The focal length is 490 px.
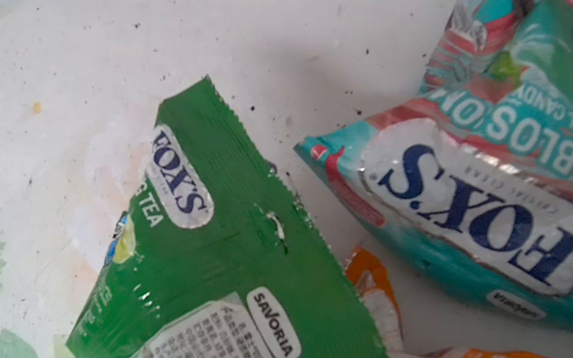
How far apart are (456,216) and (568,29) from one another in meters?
0.066

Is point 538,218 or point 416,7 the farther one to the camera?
point 416,7

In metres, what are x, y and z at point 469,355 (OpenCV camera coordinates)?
(0.060, 0.056, 0.169)

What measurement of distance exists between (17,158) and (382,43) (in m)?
0.198

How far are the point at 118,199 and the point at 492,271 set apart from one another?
17.2 cm

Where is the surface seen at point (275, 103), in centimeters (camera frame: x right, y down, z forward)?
(-0.7, -3.4, 25.2)

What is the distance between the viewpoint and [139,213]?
0.485ft

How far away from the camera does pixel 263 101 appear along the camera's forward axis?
253 millimetres

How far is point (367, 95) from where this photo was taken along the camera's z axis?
250mm

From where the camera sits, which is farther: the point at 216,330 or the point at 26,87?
the point at 26,87

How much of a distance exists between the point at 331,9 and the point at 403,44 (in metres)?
0.039

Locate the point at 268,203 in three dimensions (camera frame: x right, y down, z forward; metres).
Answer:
(-0.007, 0.008, 0.160)

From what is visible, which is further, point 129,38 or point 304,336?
point 129,38

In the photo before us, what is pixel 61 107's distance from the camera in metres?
0.260

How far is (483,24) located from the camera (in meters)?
0.191

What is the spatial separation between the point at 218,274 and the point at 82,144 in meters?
0.149

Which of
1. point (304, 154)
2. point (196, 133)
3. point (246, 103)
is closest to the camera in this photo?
point (196, 133)

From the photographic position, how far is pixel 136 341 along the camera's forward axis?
0.139 metres

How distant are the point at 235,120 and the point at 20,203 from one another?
0.147 m

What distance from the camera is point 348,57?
25.5 cm

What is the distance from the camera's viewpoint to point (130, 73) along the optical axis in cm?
26.1

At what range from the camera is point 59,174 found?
0.251 metres

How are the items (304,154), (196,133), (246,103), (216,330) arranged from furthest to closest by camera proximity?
1. (246,103)
2. (304,154)
3. (196,133)
4. (216,330)
